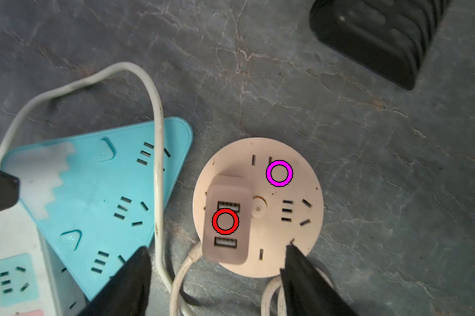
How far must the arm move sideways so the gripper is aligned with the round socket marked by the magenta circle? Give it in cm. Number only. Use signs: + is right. 5.0
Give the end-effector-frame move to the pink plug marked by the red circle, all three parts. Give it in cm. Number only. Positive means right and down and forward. [0.6, -0.1, 2.2]
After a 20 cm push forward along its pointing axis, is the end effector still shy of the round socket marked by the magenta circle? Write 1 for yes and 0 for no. 0
